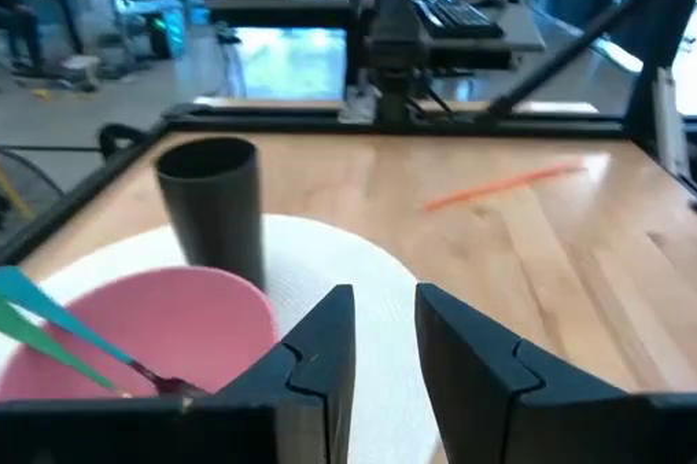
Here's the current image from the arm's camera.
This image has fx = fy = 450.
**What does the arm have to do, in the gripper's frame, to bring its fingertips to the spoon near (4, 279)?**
Shift 8.3 in left, 2.6 in down and 5.5 in forward.

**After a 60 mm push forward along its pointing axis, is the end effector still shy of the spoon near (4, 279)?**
Yes

